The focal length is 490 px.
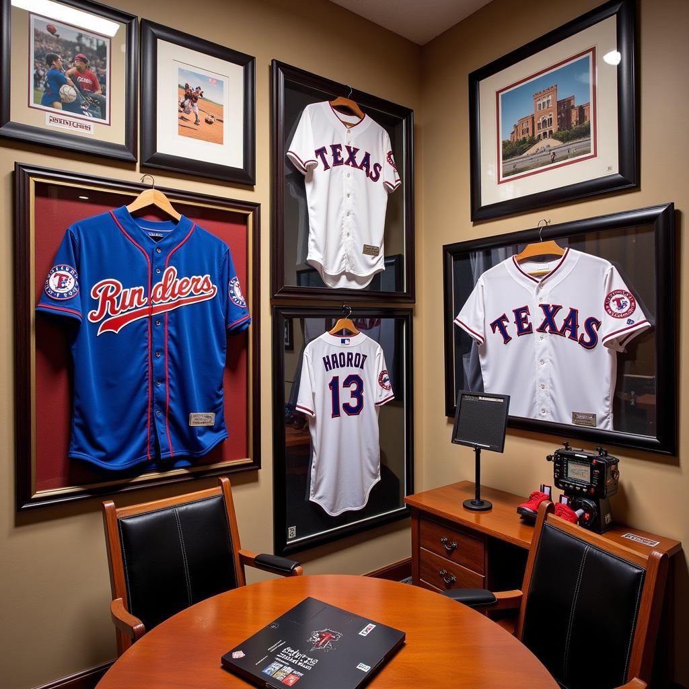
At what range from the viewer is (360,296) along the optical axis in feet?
9.45

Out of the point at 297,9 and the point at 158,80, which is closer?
the point at 158,80

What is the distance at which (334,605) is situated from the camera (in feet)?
4.79

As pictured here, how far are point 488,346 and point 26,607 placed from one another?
95.4 inches

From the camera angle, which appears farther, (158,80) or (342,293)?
(342,293)

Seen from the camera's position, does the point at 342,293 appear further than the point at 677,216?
Yes

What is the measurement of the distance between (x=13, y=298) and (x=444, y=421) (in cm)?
234

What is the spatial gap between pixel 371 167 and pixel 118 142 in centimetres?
140

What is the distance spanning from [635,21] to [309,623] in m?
2.65

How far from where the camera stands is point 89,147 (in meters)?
2.02

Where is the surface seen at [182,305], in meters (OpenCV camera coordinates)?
(-0.74, -0.18, 2.22)

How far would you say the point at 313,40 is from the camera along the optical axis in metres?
2.72

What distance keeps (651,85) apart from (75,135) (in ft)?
7.88

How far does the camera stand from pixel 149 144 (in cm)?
217

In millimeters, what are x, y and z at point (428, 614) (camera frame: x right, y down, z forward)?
(244, 781, 1420)

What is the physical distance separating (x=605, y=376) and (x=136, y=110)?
237cm

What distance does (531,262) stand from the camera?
99.5 inches

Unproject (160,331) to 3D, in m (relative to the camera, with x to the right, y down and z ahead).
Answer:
(-0.81, -0.06, 2.16)

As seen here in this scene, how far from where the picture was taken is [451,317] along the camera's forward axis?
299cm

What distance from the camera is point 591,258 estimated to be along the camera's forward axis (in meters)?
2.27

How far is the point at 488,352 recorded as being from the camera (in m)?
2.74
